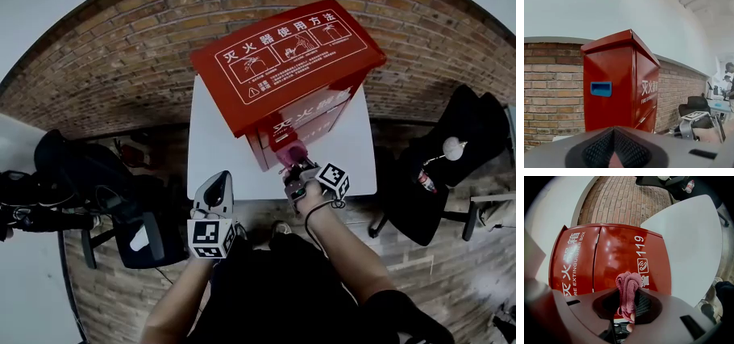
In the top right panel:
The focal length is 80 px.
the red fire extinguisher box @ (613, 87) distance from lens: 196 millimeters
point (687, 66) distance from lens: 1152 millimeters
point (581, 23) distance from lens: 404 millimeters
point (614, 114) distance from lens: 195 millimeters
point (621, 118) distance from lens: 188 millimeters
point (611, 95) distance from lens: 197 millimeters
